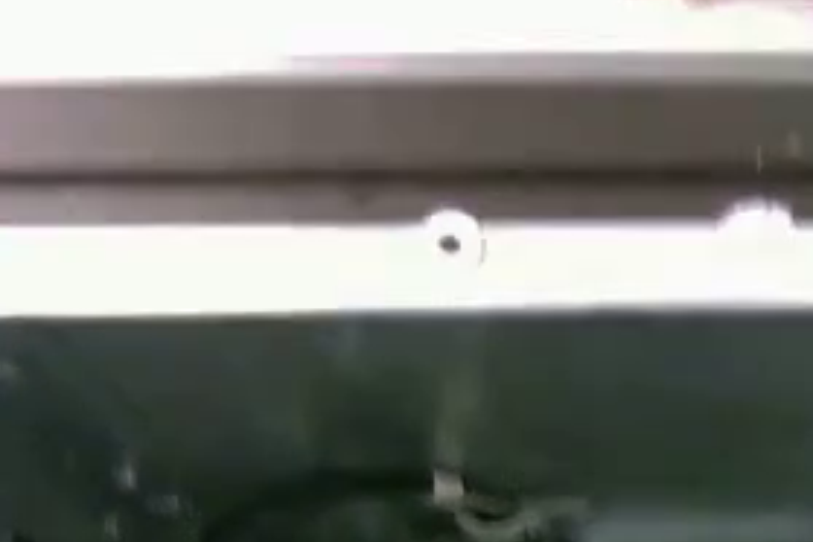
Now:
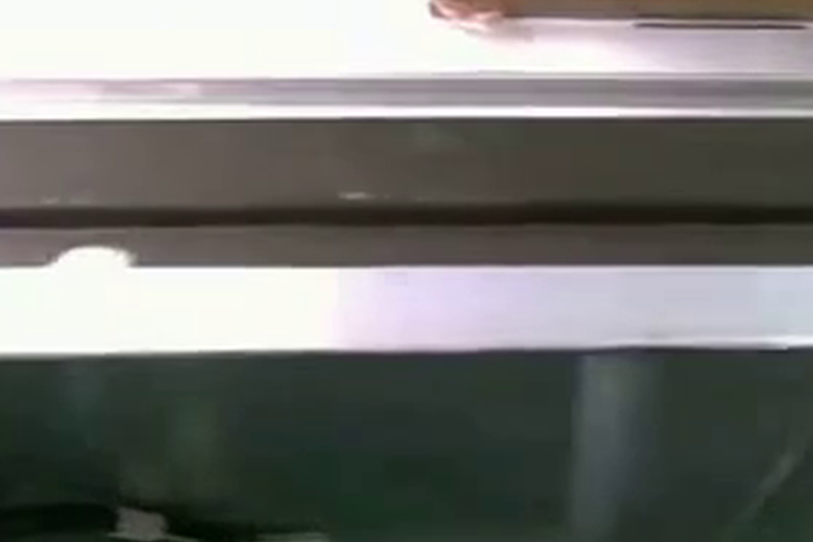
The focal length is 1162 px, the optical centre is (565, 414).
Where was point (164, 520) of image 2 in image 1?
[463, 483]
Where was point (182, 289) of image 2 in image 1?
out of view
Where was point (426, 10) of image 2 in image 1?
out of view
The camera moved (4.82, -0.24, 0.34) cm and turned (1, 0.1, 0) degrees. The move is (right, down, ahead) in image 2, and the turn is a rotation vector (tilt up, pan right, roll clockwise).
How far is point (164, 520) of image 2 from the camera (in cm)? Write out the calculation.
Match in image 1: (463, 483)
Lens distortion: small
Corrected for the turn = (463, 483) rotated by (-1, -0.1, 0) degrees = (461, 503)
Parallax in x = 461 − 164 = 297 px
Pixels from centre = 461 − 565 = -104 px
Depth = (focal length × move right − pixels from centre × move ahead) / parallax = (1162 × 4.82 − (-104) × 0.34) / 297 = (5600.84 − (-35.36)) / 297 = 5636.2 / 297 = 19.0 cm
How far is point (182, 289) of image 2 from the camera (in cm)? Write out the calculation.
Match in image 1: out of view, so can't triangulate
Depth ≈ 8.3 cm
